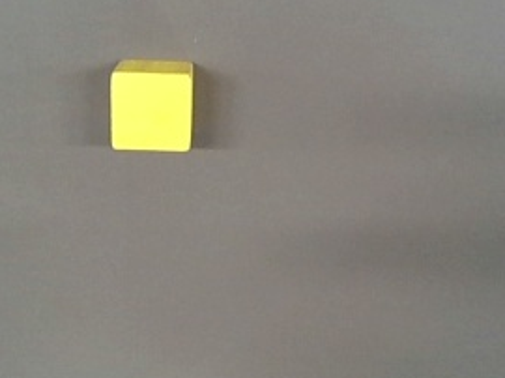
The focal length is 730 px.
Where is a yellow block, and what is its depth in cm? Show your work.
Location: (150, 88)
Edge pixels: (111, 105), (191, 105)
Span in the image = 191 - 111 = 80 px
Actual span ≈ 5.0 cm
Depth = focal length * actual span / span in the image = 730 * 5.0 / 80 = 45.6 cm
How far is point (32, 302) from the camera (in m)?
0.548
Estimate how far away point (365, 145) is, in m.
0.509
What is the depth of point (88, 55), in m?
0.486
